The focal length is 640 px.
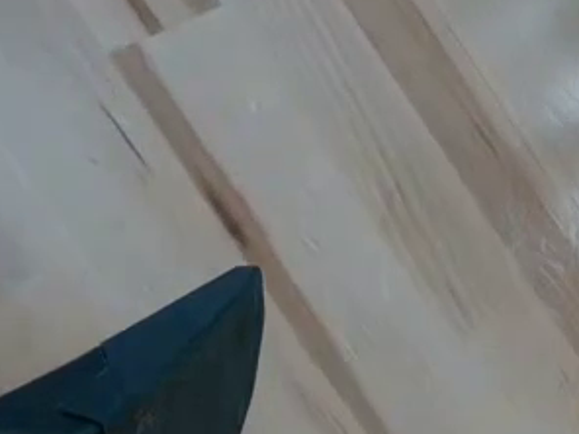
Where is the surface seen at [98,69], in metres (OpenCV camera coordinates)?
(-0.057, -0.045, 0.202)

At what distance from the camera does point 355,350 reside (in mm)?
210

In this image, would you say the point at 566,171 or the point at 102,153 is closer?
the point at 102,153

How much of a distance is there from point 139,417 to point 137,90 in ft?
0.494

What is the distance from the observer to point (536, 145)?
0.255m

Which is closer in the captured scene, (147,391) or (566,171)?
(147,391)

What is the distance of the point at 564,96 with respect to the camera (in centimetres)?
26.6

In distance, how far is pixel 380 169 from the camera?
0.745 ft

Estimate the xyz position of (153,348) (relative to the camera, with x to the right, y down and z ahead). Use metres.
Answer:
(-0.015, 0.015, 0.079)

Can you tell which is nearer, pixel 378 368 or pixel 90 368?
pixel 90 368

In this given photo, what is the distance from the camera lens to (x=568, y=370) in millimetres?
236

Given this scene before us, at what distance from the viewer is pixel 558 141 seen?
0.851ft

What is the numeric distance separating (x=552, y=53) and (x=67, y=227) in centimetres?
21.1

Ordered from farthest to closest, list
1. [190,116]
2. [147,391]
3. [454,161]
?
[454,161] → [190,116] → [147,391]

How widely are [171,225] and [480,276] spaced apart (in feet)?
0.371

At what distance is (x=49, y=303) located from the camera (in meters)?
0.184

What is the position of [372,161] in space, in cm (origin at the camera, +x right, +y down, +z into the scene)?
(3.1, -2.0, 22.7)

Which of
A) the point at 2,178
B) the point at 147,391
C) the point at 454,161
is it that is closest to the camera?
the point at 147,391

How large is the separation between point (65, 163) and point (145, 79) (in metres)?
0.036

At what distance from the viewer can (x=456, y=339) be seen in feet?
0.731

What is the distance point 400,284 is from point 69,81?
12.3 cm

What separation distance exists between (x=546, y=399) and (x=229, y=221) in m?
0.135

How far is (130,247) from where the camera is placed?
19.4cm
